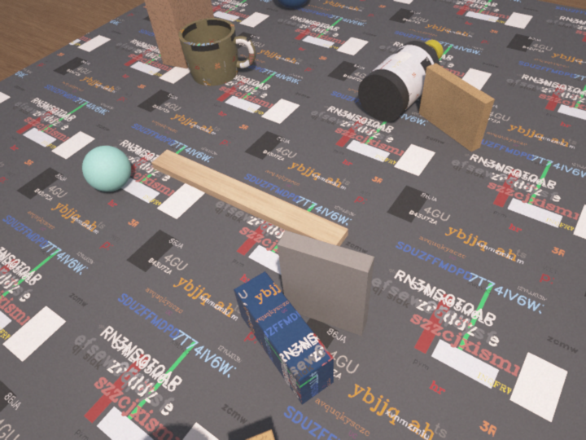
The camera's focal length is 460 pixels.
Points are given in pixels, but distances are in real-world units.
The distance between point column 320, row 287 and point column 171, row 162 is 0.271 m.
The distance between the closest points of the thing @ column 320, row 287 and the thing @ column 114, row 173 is 0.235 m.
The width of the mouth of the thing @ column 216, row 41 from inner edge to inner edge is 0.068 m.
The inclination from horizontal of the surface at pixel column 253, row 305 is 1°.
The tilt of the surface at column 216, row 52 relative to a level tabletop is 89°.
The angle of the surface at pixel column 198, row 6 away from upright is 0°.
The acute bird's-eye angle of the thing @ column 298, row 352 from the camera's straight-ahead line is 30°.
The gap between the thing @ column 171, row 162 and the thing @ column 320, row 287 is 0.060 m.
